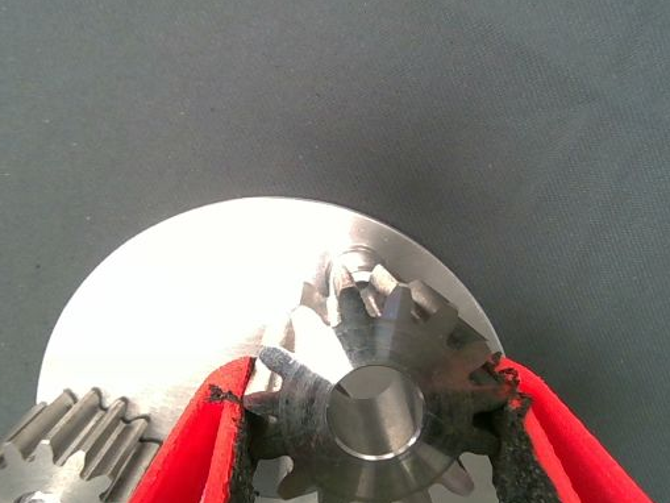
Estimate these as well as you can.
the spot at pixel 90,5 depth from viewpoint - 0.124 meters
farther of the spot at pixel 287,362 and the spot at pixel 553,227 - the spot at pixel 553,227
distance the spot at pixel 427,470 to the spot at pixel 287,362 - 0.028 meters
